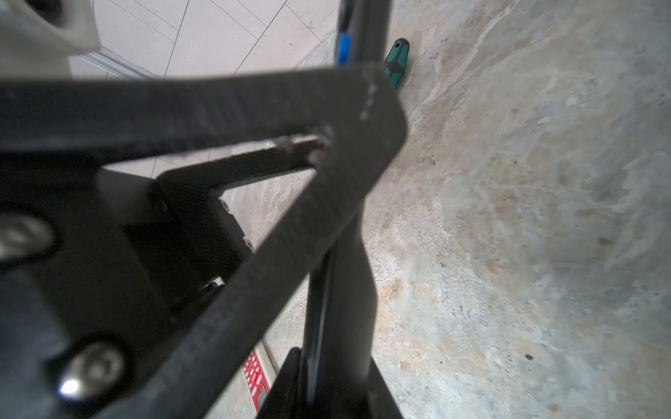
Query: Looking at this photo, what's the depth of point (317,29)? (Unit: centimetres) No need to be exact.
Result: Approximately 44 cm.
Query: Find out if point (448,98) is farther than 37 cm from the camera
True or false?
Result: False
Query: Estimate depth: point (191,20). (Unit: centimetres) No need to be exact.
Result: About 46 cm from the camera.
Query: Which lies at the greater depth: point (543,192) or point (197,202)?
Result: Point (543,192) lies farther out.
Query: Distance of point (528,366) from the lens? (Unit: centimetres) No need to be exact.
Result: I'd say 15 cm.
Query: what depth is point (368,384) at
(Unit: centimetres) No need to be exact.
Result: Point (368,384) sits about 7 cm away.
